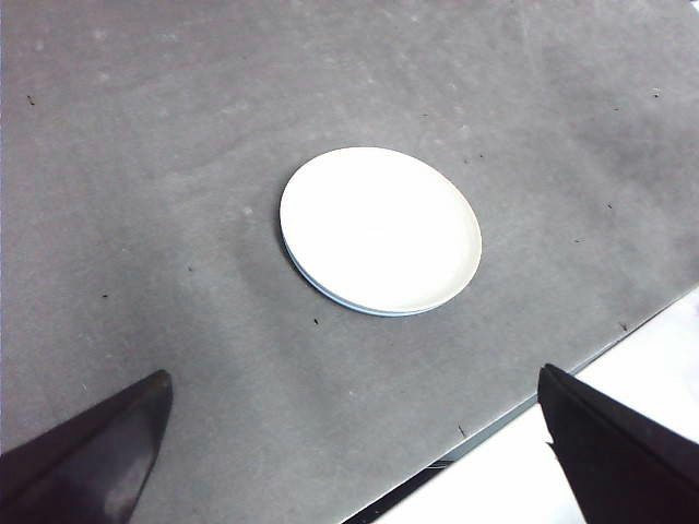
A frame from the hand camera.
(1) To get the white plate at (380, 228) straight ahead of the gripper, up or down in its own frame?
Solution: down
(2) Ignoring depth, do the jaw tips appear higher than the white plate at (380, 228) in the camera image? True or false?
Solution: false
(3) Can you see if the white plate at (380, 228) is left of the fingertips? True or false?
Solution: false
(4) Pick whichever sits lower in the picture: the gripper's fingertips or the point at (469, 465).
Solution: the point at (469, 465)
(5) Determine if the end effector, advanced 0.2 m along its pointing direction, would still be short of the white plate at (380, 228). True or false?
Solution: true
